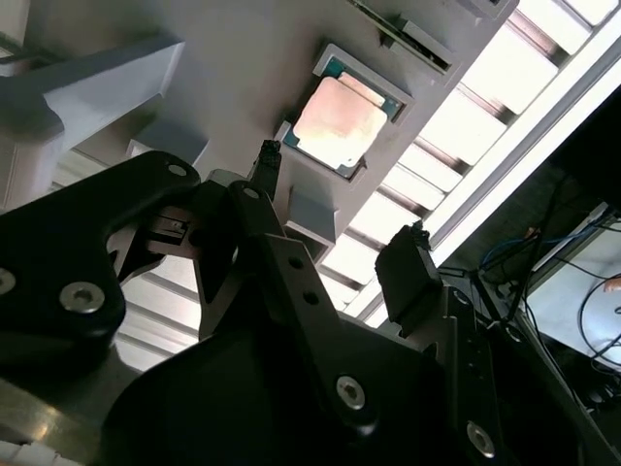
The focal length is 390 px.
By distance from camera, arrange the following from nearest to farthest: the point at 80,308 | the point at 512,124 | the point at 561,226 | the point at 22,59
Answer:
the point at 80,308
the point at 22,59
the point at 512,124
the point at 561,226

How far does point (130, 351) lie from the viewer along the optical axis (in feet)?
1.165

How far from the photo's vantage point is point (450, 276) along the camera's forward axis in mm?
1249

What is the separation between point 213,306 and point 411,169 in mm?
190

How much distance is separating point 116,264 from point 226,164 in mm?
167

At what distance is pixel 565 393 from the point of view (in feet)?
0.311

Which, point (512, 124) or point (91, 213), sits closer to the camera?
point (91, 213)

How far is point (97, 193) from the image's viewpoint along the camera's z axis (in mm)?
84

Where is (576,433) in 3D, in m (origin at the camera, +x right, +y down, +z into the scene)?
(0.058, 0.044, 0.083)

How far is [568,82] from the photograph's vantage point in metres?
0.224

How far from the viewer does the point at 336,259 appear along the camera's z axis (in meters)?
0.296

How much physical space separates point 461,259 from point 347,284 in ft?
3.782

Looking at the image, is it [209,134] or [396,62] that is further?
[209,134]

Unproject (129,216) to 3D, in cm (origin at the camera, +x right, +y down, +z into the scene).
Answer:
(-3.9, -0.3, 8.4)

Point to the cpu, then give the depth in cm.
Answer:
(335, 118), 21.6 cm

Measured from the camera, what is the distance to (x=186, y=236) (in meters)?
0.103

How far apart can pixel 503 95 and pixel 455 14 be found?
0.194 ft

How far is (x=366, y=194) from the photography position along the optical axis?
0.257 m
